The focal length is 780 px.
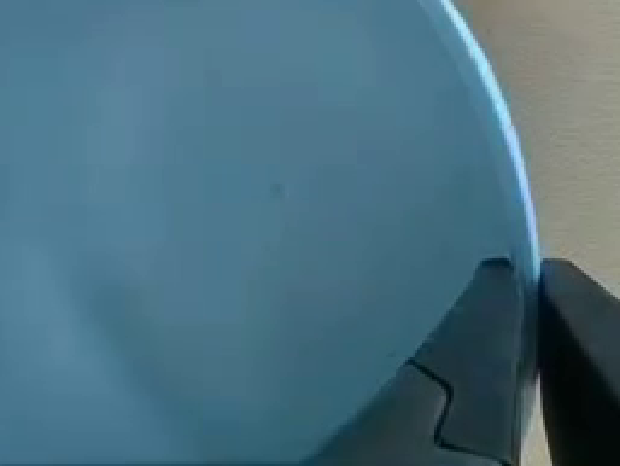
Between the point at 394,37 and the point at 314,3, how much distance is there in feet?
0.046

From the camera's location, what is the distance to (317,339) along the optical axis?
142 mm

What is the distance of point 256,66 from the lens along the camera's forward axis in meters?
0.134

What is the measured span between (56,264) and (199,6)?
0.057 metres

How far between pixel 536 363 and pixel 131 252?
0.277 ft

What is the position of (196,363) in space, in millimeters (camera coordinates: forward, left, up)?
(153, 20, -23)

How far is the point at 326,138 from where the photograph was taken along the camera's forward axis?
13.3cm

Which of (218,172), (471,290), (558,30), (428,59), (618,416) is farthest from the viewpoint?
(558,30)

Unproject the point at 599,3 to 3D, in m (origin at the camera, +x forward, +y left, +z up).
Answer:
(0.178, -0.069, 0.055)

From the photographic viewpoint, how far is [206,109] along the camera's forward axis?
14.1 centimetres

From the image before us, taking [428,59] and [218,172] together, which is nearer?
[428,59]

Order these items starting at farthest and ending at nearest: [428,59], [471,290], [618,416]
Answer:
[428,59], [471,290], [618,416]

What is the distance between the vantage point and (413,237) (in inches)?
5.12

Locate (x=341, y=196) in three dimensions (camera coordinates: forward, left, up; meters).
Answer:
(0.135, -0.006, 0.006)

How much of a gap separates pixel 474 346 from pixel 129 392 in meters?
0.097

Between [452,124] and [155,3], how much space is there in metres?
0.054

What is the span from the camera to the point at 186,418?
15.6 cm

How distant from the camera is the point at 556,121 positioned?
0.186 metres

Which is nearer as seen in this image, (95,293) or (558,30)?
(95,293)

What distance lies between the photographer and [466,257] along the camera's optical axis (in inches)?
4.92

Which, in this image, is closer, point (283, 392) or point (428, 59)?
point (428, 59)

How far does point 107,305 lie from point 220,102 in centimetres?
4.6

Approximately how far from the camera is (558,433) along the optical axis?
3.56 inches
